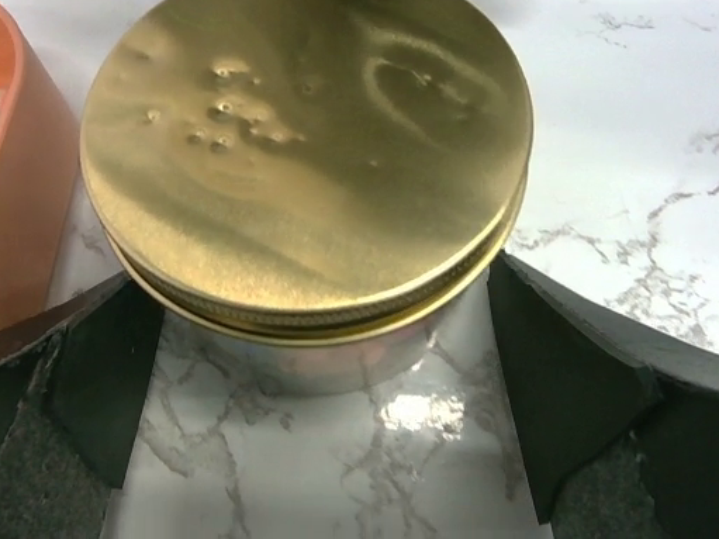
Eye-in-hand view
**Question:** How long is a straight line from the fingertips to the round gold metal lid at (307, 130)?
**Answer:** 62 mm

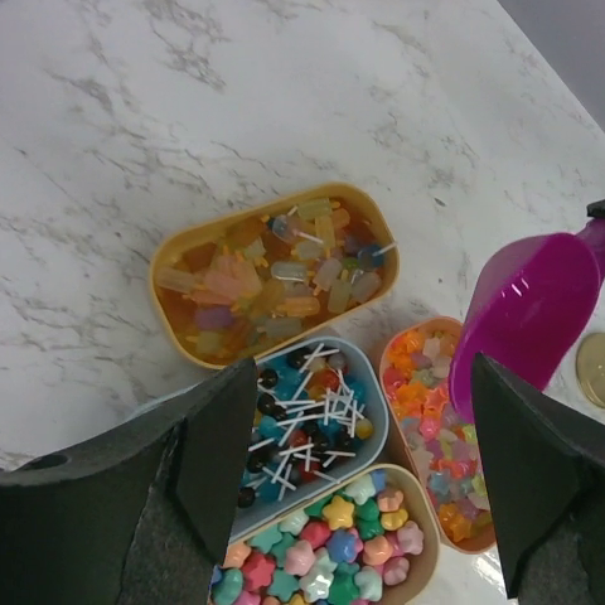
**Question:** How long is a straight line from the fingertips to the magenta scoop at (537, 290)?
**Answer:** 125 mm

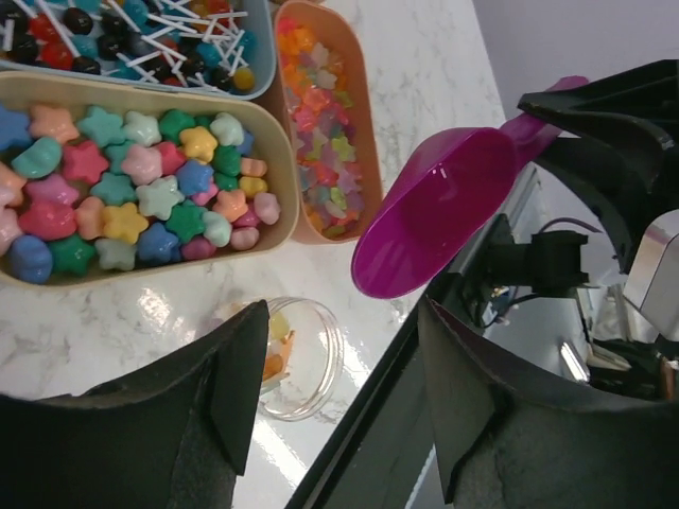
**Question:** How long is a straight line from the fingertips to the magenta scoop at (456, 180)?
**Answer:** 117 mm

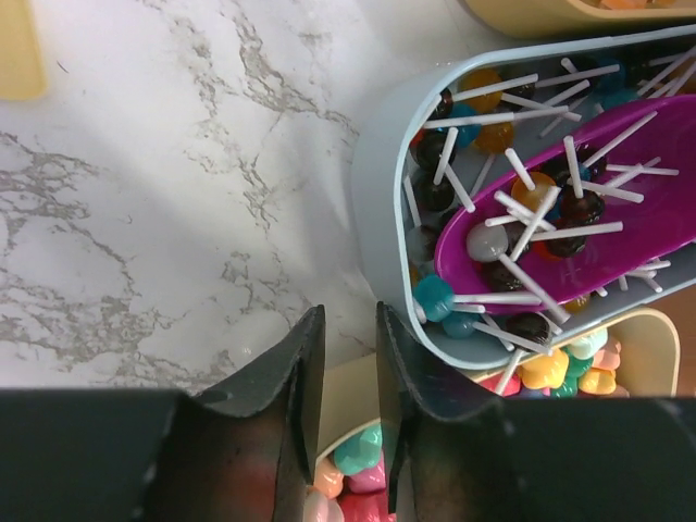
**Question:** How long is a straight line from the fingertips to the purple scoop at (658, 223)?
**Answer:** 123 mm

